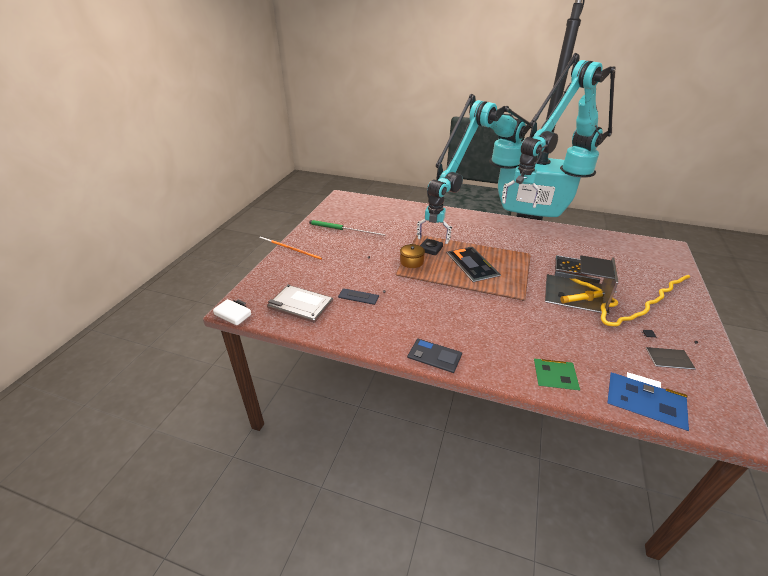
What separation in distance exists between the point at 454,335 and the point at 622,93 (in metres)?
2.963

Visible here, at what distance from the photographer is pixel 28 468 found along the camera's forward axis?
1.928 meters

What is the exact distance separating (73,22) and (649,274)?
10.322 feet

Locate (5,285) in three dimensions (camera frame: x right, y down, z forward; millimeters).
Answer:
(-1954, -13, 2193)

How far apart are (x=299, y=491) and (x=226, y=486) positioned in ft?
1.064

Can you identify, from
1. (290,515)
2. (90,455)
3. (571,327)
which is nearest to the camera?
(571,327)

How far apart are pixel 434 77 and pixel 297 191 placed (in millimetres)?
1674

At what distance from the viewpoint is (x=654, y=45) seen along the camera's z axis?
3120 millimetres

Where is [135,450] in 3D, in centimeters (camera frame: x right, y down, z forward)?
(-117.0, 76.5, 200.0)

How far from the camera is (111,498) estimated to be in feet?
5.973

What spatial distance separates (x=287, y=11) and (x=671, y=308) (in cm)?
388.4

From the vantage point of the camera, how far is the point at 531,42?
10.999 feet

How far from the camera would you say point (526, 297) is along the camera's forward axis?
173.5 cm

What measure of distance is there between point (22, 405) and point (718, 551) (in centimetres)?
325.4

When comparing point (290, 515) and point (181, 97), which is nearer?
point (290, 515)

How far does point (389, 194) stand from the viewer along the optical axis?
422.8 centimetres

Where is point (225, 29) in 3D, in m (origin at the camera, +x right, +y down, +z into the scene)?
(-1.237, -2.018, 3.316)

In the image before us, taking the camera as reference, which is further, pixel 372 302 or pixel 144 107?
pixel 144 107

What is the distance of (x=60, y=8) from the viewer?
218.4cm

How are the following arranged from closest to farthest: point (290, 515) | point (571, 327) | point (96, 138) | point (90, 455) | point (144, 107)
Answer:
1. point (571, 327)
2. point (290, 515)
3. point (90, 455)
4. point (96, 138)
5. point (144, 107)

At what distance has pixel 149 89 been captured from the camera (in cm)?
277.5

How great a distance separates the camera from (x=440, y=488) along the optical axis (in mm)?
1856

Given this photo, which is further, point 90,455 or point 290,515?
point 90,455
